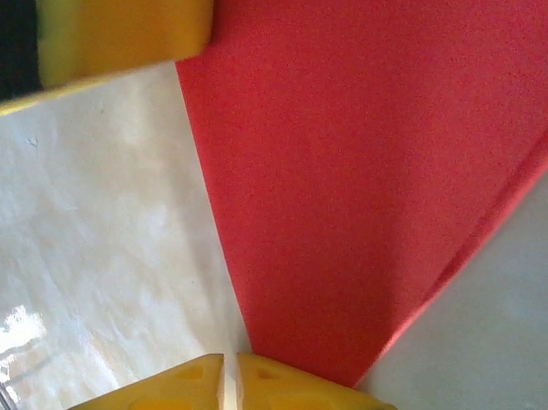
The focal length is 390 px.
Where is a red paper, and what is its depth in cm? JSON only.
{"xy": [368, 121], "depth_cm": 6.3}
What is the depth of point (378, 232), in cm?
6.6
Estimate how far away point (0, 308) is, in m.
0.213
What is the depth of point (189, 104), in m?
0.087
